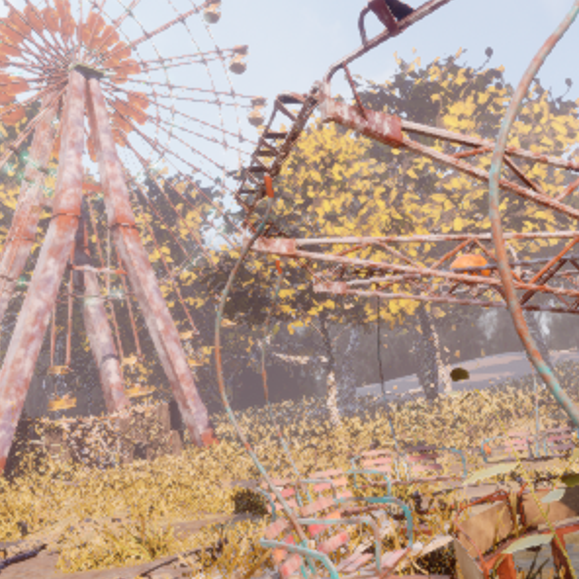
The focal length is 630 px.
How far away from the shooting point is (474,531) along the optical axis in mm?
6626

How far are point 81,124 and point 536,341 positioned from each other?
56267mm

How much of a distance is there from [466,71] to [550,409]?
94.6 ft

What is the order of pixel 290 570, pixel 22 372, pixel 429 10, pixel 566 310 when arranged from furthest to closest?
1. pixel 22 372
2. pixel 566 310
3. pixel 290 570
4. pixel 429 10

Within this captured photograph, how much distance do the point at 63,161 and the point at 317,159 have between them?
54.0ft

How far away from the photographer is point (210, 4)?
5740cm

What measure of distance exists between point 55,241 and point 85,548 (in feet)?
85.8

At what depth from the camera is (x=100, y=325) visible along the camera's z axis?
45.8m

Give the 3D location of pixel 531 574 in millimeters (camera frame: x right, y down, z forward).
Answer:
(3066, 3539, 8638)

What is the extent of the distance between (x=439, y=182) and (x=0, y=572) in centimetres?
3939

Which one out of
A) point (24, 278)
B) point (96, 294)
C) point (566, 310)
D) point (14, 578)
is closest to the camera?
point (566, 310)

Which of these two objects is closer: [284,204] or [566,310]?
[566,310]

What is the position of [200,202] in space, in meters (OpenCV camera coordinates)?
(-10.94, -11.11, 75.04)

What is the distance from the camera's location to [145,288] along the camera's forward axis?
4125 centimetres

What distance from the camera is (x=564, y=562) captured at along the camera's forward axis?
7695mm

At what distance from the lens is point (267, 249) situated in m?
5.57

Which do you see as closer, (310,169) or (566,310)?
(566,310)

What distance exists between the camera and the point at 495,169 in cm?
206

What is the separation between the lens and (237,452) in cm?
3725

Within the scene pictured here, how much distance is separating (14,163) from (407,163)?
4530cm

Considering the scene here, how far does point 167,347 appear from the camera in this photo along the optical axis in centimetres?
4137

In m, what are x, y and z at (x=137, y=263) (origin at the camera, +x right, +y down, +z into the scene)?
(-10.12, -2.06, 41.26)

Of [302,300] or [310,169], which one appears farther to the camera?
[310,169]
